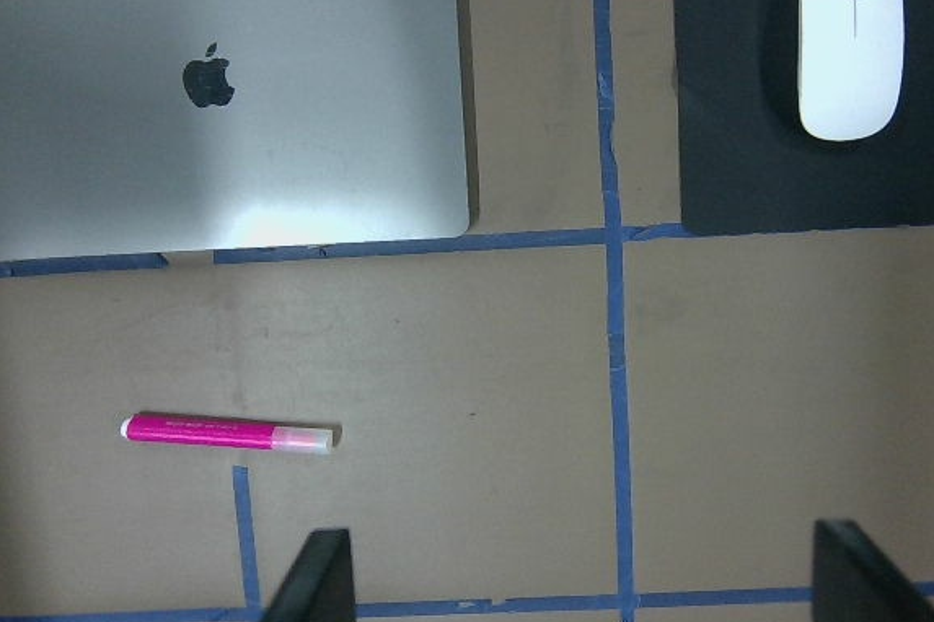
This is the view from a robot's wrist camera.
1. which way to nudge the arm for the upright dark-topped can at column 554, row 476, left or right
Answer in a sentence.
I don't see the upright dark-topped can anywhere in the frame.
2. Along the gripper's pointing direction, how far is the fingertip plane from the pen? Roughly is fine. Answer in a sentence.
Along the tool axis, the pen sits beyond the tool tip by 31 centimeters.
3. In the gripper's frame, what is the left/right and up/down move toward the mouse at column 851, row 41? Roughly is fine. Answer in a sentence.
To center the mouse at column 851, row 41 on the tool axis, the gripper moves 17 centimeters to the right and 16 centimeters up.
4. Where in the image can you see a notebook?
column 225, row 59
